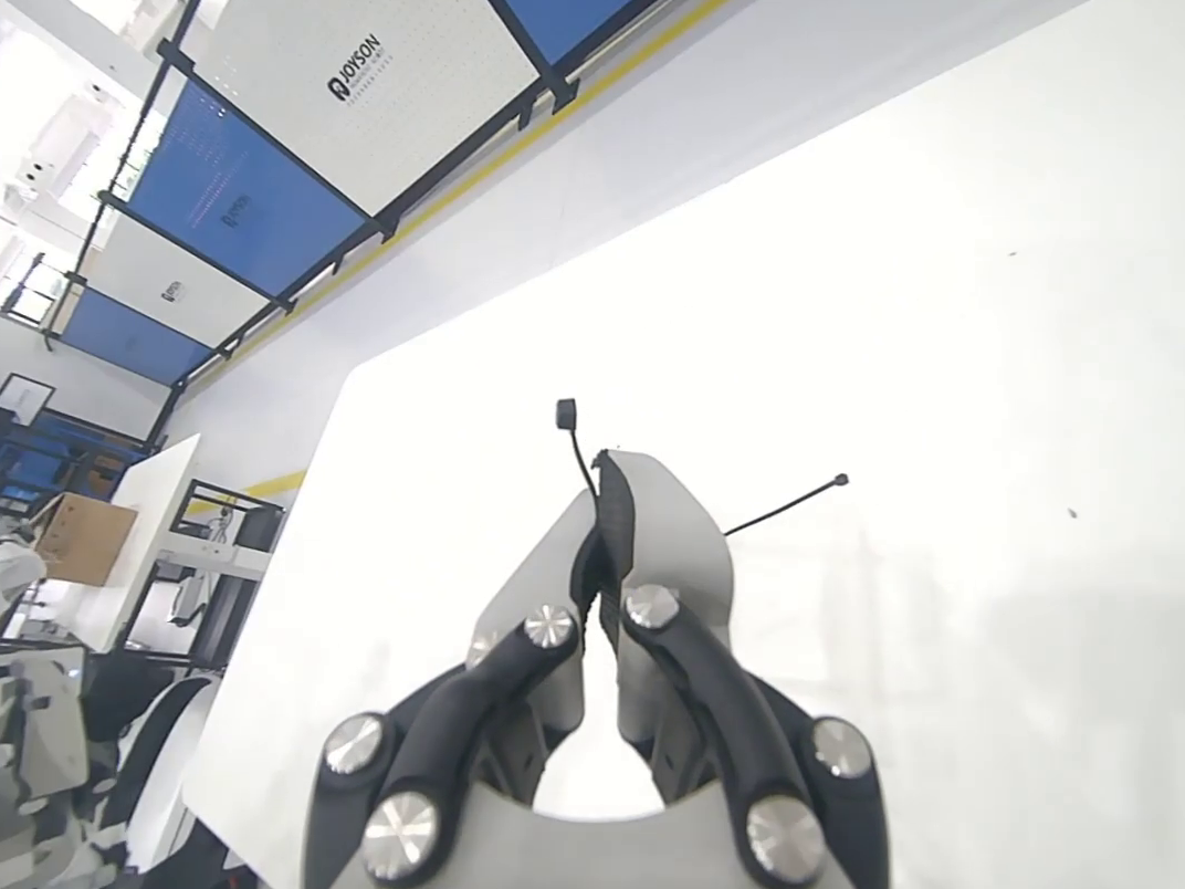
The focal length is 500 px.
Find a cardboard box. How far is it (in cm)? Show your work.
Pixel: (85, 532)
Edge pixels: (68, 581), (92, 498)
Size in pixels = sqrt((92 - 68)**2 + (581 - 498)**2) = 86 px
Real size ~ 21.6 cm
Depth = focal length * real size / size in pixels = 500 * 21.6 / 86 = 125.6 cm
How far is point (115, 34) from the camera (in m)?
3.119
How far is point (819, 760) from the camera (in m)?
0.067
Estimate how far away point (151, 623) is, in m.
2.287
